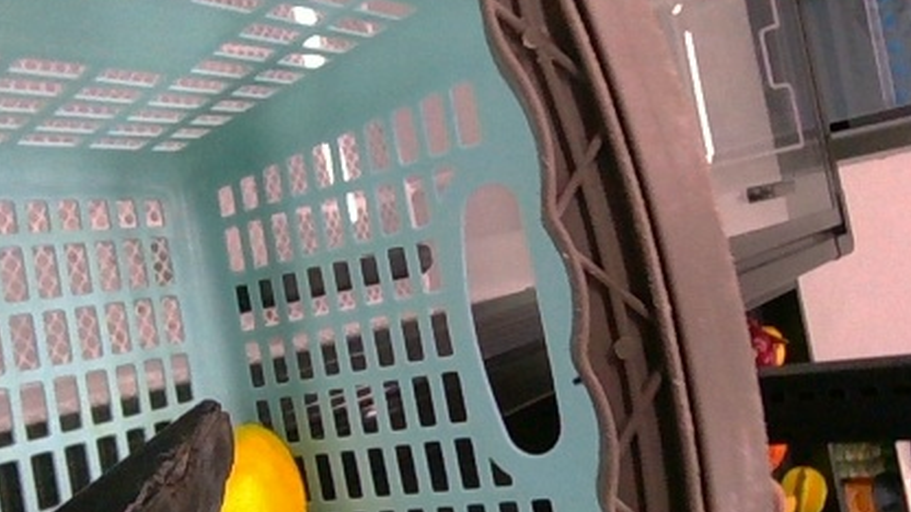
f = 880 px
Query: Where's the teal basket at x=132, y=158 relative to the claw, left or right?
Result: Left
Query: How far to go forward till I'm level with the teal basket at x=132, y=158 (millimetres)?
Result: 276mm
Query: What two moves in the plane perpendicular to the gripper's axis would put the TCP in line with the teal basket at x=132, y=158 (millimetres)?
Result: Left 170mm; down 85mm
